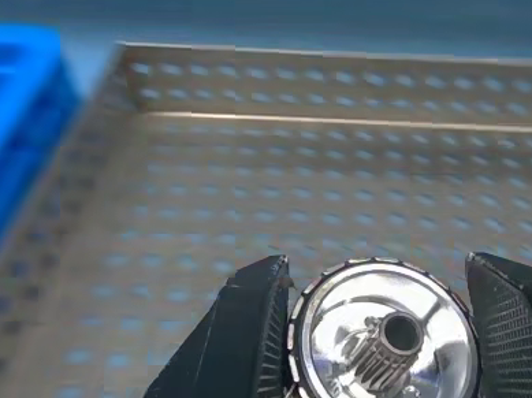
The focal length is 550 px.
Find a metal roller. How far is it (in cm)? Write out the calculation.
Pixel: (382, 348)
Edge pixels: (289, 365), (479, 365)
Apparent size = 479 - 289 = 190 px
True size ≈ 3.2 cm
Depth = focal length × true size / apparent size = 550 × 3.2 / 190 = 9.3 cm
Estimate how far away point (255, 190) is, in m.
0.278
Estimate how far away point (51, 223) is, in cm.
23.7
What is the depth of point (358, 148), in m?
0.302
